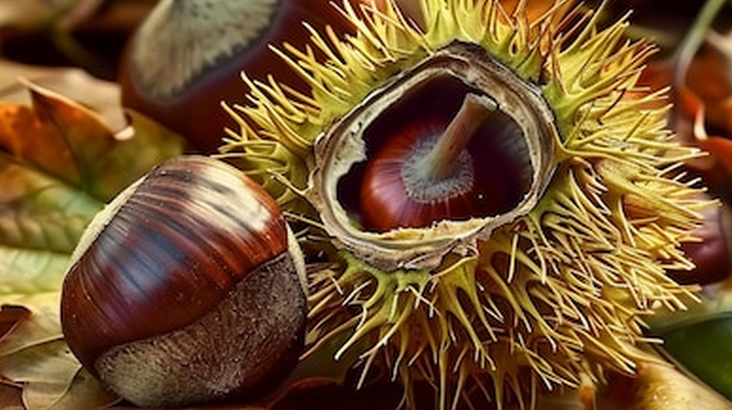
(1) how long is the thin stick
Solution: 0.5 inches
(2) Which is nearer to the camera, would you say: the spiky green husk or the shiny brown chestnut at pixel (237,27)?
A. the shiny brown chestnut B. the spiky green husk
Solution: B
(3) Is the spiky green husk small enough across to fit a 1 inch opening?
A. Yes B. No
Solution: B
